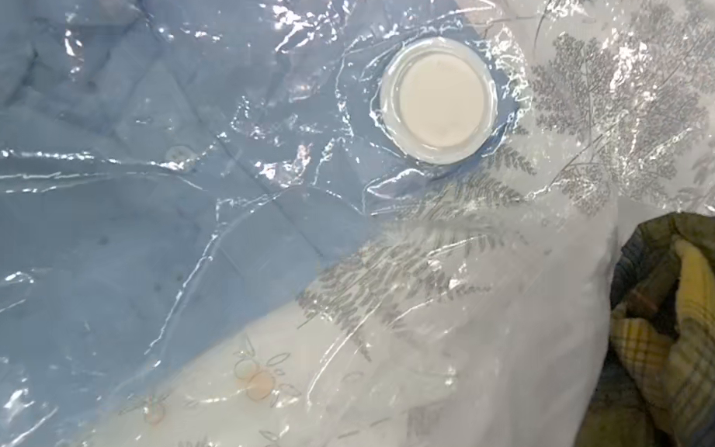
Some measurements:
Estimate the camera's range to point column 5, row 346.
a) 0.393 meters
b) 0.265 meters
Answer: b
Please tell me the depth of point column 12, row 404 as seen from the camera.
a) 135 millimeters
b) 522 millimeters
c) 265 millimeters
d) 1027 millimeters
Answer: c
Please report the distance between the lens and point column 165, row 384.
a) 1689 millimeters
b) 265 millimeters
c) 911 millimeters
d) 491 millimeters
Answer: b
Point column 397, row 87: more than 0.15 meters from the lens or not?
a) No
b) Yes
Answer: b
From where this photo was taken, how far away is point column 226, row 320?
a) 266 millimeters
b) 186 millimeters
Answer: a
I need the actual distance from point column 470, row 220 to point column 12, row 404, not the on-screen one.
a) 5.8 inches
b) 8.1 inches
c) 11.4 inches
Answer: b
